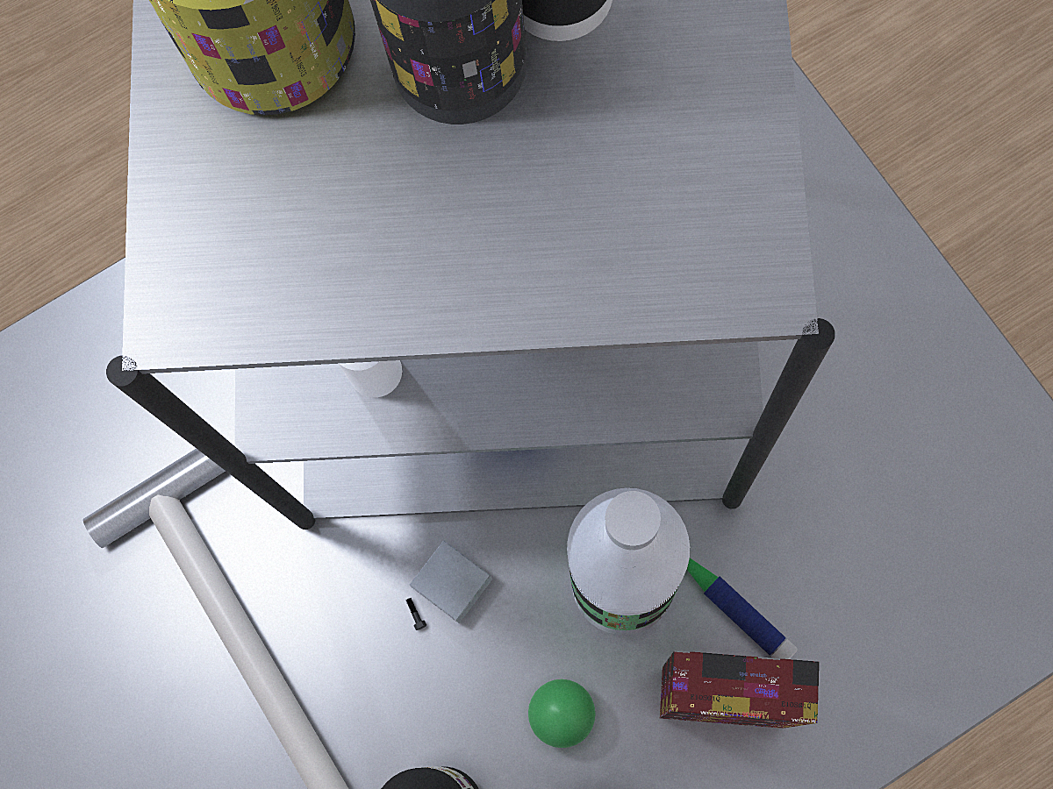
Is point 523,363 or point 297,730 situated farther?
point 297,730

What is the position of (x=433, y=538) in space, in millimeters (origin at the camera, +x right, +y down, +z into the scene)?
(-71, 109, 1076)

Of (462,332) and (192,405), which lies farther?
(192,405)

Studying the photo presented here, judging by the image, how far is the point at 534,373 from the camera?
876 millimetres

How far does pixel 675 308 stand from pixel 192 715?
57.5 cm

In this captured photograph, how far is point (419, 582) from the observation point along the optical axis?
104.6cm

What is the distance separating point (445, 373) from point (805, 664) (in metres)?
0.28

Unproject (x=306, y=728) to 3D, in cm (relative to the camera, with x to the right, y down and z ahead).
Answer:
(-15.8, 24.1, 102.6)

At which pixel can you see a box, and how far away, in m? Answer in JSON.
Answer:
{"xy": [740, 690], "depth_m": 0.875}

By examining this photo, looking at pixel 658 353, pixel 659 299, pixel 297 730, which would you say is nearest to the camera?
pixel 659 299

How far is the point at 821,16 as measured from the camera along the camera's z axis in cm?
210.1

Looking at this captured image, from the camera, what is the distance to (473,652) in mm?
1054

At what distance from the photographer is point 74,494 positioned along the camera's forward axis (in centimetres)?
109.8

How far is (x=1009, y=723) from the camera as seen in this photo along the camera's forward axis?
1.84m

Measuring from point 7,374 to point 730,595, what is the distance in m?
0.59

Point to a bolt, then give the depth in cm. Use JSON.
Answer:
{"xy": [415, 615], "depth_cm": 105.6}

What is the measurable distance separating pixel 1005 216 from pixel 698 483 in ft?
3.72

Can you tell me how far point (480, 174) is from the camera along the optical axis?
2.234ft

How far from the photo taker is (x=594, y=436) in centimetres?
86.5
